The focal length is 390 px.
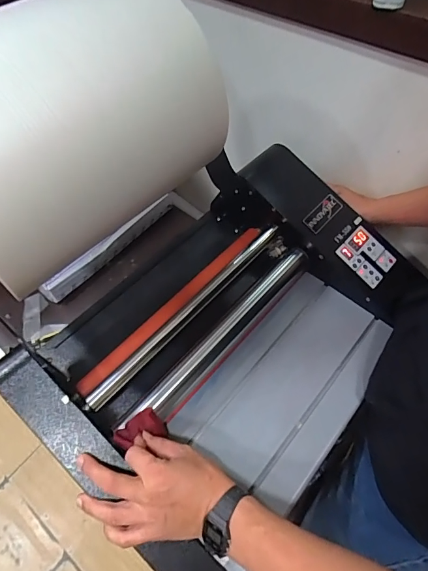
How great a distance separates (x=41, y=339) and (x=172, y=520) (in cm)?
48.8

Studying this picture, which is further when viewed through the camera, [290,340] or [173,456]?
[290,340]

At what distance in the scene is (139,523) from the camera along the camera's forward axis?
43.7cm

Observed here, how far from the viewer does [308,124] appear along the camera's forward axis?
0.68 m

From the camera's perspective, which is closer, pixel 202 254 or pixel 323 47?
pixel 323 47

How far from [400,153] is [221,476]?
53.4cm

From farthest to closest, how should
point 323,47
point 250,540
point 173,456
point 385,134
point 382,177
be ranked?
point 382,177 → point 385,134 → point 323,47 → point 173,456 → point 250,540

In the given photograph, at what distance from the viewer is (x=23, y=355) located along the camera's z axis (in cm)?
48.9

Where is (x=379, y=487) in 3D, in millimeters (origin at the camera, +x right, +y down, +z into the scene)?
(222, 266, 543)

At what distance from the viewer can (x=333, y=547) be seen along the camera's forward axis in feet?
1.19

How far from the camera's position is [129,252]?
91.1 centimetres

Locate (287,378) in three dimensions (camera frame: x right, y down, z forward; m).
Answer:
(0.110, 0.134, 0.592)

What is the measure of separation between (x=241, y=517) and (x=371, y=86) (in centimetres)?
57.1

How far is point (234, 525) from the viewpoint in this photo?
1.343 feet

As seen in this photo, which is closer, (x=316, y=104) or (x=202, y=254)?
(x=316, y=104)

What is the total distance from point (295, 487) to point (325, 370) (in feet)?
0.53

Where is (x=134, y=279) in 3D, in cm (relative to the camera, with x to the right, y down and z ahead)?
(-14.1, -1.4, 70.8)

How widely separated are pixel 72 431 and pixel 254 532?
22.4 centimetres

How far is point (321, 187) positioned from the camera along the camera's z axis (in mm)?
648

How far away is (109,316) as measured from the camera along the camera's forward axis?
659 mm

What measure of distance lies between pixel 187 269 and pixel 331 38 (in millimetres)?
433

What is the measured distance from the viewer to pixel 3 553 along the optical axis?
1257 millimetres

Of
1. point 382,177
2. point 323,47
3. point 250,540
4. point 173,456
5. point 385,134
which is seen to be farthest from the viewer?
point 382,177
